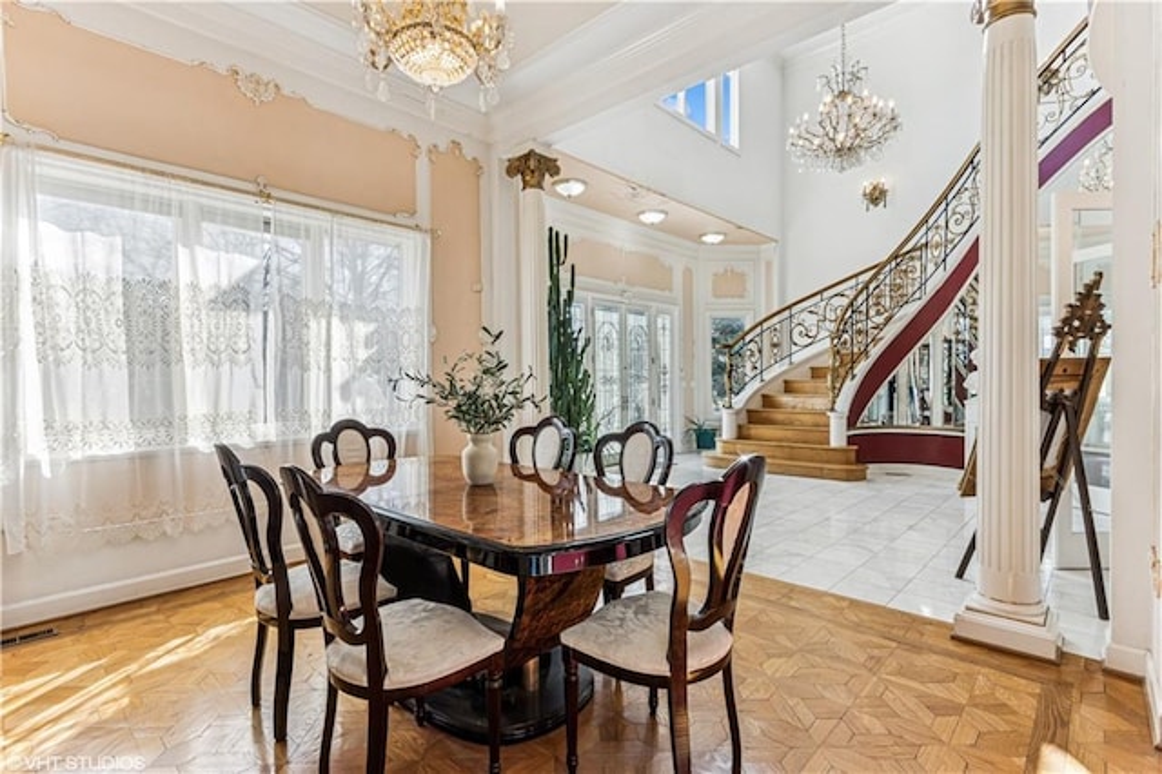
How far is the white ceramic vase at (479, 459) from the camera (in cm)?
250.2
